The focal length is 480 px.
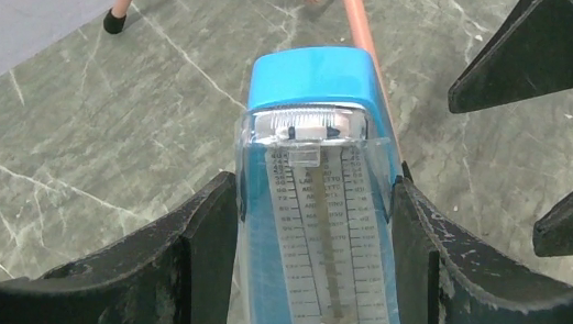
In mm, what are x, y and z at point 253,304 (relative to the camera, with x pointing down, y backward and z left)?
(41, -143, 9)

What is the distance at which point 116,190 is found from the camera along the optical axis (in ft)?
1.271

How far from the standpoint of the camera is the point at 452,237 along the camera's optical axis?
92 millimetres

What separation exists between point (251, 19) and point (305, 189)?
1.359ft

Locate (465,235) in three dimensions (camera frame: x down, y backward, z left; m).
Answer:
(0.015, -0.094, -0.037)

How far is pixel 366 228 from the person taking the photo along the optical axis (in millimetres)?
134

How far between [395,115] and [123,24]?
0.328 metres

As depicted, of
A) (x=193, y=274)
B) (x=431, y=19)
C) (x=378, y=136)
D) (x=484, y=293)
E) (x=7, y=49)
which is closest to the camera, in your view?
(x=484, y=293)

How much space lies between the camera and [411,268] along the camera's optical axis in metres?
0.099

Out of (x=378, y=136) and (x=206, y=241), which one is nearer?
(x=206, y=241)

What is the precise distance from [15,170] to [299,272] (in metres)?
0.360

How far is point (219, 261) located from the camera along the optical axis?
0.366 feet

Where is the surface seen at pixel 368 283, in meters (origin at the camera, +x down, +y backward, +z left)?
(0.035, -0.137, -0.024)

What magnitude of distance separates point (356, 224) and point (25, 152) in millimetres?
384

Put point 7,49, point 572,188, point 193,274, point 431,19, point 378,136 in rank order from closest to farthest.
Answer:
point 193,274
point 378,136
point 572,188
point 431,19
point 7,49

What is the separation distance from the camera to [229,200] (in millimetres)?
125

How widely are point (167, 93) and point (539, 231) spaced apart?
1.225 ft

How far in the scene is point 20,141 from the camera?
44.1cm

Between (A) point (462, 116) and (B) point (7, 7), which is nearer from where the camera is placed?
(A) point (462, 116)

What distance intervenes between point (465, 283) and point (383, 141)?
0.225 ft

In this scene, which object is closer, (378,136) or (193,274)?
(193,274)

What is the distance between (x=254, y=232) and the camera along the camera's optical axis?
0.138 meters

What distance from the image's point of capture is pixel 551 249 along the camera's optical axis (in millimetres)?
141
